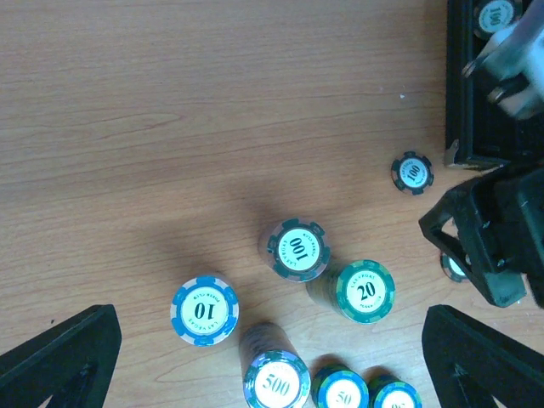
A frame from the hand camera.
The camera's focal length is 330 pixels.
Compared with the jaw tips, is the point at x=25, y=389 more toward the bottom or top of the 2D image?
The point at x=25, y=389 is closer to the bottom edge than the jaw tips.
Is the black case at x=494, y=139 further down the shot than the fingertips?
No.
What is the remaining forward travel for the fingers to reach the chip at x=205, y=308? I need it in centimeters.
About 7.8 centimeters.
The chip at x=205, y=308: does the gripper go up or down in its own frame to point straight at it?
Shift down.
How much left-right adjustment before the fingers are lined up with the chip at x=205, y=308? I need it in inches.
Approximately 1.5 inches left.
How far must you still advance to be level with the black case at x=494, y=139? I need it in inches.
Estimated 8.8 inches.
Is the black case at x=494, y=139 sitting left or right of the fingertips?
Going by the photo, right.
